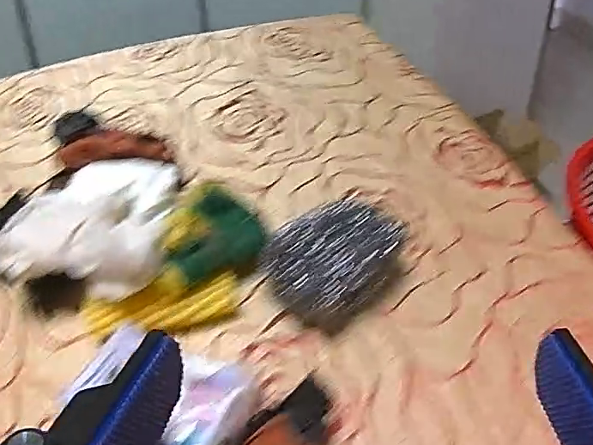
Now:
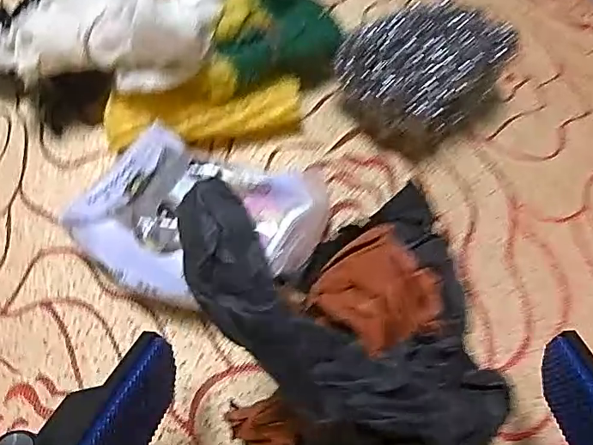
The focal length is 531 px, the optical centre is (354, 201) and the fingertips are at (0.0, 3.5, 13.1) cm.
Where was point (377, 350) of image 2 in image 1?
out of view
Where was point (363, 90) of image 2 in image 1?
[284, 285]
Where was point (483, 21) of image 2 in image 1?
[378, 218]
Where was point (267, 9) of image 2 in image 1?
[207, 217]
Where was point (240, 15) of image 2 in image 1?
[185, 225]
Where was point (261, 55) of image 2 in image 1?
[203, 259]
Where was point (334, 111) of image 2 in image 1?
[266, 295]
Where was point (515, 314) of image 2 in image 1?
out of view
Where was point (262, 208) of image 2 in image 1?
[207, 394]
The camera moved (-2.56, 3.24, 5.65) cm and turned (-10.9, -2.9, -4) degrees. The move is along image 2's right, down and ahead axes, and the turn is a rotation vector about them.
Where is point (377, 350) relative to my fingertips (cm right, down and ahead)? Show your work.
Same point in image 1: out of view, so can't triangulate
Depth: about 10.1 cm
Right of the camera = (x - centre x) * depth / focal length = (377 - 354) * 10.1 / 531 = 0.4 cm
Down from the camera = (y - centre y) * depth / focal length = (350 - 201) * 10.1 / 531 = 2.8 cm
From the fingertips = (right, down, depth) - fingertips = (0.4, 2.8, 10.1) - (0.0, 3.5, 13.1) = (0.4, -0.7, -3.0) cm
Is that point where the fingertips would close? maybe
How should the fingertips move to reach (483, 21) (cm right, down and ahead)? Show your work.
Same point in image 1: (378, 218)
Lens distortion: too large to triangulate
Depth: about 20.5 cm
Right of the camera: about 5.3 cm
Down from the camera: about -7.4 cm
From the fingertips = (right, down, depth) - fingertips = (5.3, -7.4, 20.5) - (0.0, 3.5, 13.1) = (5.3, -10.9, 7.4) cm
Is that point where the fingertips would close? no
